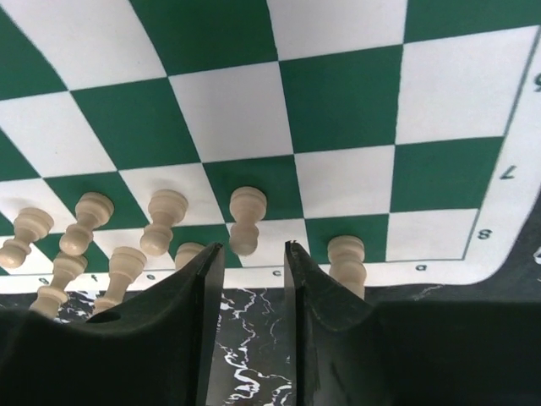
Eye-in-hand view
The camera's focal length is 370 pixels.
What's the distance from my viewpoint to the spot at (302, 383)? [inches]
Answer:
4.0 inches.
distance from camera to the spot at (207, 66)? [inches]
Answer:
4.5 inches.
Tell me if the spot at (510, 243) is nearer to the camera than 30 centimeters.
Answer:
Yes.
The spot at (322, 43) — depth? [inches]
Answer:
4.2 inches.
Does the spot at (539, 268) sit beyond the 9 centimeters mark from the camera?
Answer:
Yes.
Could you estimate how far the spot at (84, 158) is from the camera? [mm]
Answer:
147 millimeters.
